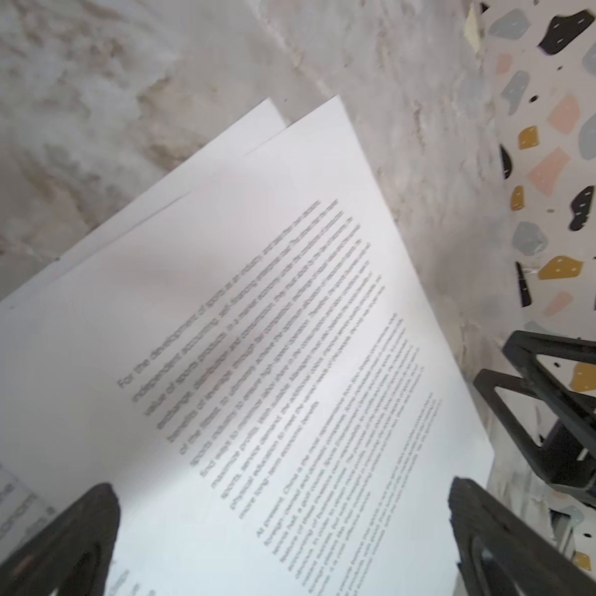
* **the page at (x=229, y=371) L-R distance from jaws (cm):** left by 2.0
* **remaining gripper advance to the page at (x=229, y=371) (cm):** 4.9
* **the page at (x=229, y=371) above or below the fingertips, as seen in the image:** above
